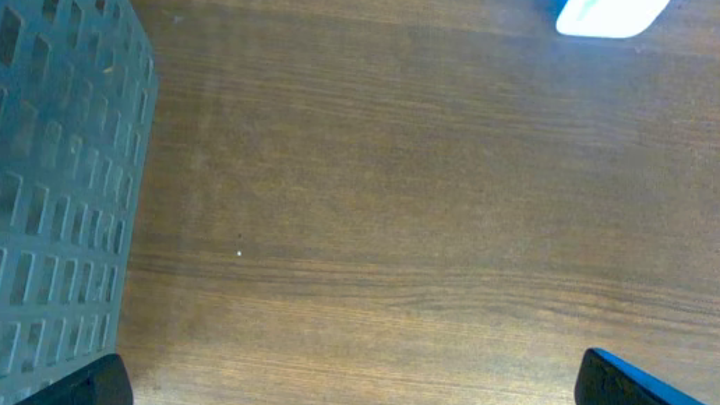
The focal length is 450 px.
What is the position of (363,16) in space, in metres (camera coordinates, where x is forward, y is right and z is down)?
(0.461, 0.003, -0.187)

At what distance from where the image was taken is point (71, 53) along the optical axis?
27.0 centimetres

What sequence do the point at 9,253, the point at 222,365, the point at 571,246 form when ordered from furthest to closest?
the point at 571,246 → the point at 222,365 → the point at 9,253

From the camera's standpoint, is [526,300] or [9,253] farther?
[526,300]

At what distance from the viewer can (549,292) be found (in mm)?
404

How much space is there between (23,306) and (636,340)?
463 mm

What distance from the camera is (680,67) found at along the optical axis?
1.506 feet

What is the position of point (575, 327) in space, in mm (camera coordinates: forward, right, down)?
(398, 191, 111)

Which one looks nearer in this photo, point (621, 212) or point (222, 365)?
point (222, 365)

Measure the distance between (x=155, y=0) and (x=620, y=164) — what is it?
0.484 metres

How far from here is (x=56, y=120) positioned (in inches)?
10.29

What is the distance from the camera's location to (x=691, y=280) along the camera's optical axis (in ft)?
1.348

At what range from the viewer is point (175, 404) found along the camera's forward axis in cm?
37.4

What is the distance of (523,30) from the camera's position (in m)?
0.463

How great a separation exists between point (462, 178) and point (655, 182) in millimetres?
186

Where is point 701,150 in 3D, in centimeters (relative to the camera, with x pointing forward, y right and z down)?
(44.0, 33.1, -5.1)

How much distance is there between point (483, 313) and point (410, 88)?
22.2 cm

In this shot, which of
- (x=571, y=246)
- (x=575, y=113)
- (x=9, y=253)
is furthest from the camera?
(x=575, y=113)

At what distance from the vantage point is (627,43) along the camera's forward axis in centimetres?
46.3

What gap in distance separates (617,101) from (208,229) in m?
0.412

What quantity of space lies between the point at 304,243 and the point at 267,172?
0.076m

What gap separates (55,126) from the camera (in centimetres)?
26.0

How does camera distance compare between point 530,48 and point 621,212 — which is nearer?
point 621,212
